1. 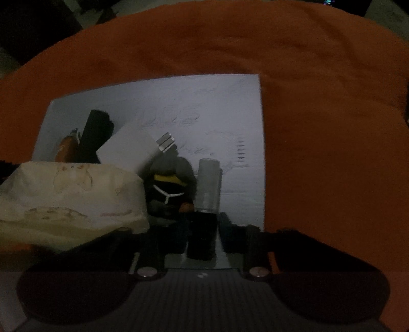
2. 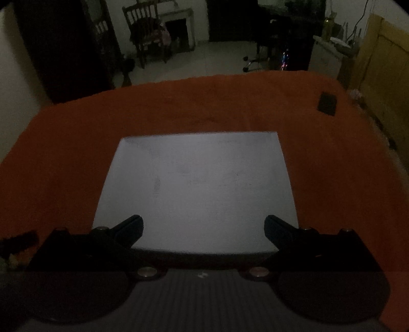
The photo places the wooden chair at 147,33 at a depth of 196.9 cm.
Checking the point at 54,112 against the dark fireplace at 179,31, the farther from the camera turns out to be the dark fireplace at 179,31.
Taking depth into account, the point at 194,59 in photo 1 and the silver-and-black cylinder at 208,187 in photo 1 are 19.9 cm apart.
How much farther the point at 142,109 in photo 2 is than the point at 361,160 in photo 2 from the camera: 19.7 cm.
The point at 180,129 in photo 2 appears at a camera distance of 53.4 cm.
